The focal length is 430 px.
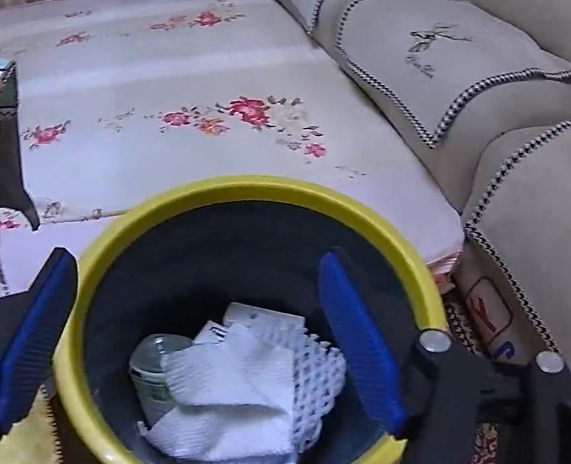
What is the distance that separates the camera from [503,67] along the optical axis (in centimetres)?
87.4

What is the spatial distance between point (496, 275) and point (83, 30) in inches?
69.55

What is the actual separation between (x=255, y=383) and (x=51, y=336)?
256 mm

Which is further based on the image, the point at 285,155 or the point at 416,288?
the point at 285,155

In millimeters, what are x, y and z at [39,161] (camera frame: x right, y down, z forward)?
(-638, -168, 972)

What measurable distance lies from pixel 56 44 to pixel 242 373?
1.660 meters

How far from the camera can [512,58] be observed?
91.4 centimetres

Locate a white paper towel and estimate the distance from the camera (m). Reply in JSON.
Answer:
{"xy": [223, 403], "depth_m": 0.308}

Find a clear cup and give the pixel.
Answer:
(156, 361)

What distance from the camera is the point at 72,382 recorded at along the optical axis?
203 mm

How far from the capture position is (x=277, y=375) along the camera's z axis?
0.331 m

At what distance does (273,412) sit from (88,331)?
155 millimetres

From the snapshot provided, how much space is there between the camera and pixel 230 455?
11.86 inches

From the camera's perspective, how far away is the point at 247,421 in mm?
311

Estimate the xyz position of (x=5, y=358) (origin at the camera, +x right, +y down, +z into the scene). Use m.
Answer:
(-0.052, 0.028, 0.068)

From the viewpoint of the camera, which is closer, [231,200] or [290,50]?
[231,200]

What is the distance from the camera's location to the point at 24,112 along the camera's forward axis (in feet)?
3.638

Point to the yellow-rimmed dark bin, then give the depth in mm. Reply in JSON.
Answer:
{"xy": [393, 243], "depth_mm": 288}

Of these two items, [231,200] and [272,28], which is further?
[272,28]

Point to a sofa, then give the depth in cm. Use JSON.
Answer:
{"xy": [514, 81], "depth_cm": 84.9}

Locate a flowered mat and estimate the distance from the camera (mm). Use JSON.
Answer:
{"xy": [173, 81], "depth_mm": 1270}

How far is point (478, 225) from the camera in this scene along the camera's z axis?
0.833 meters
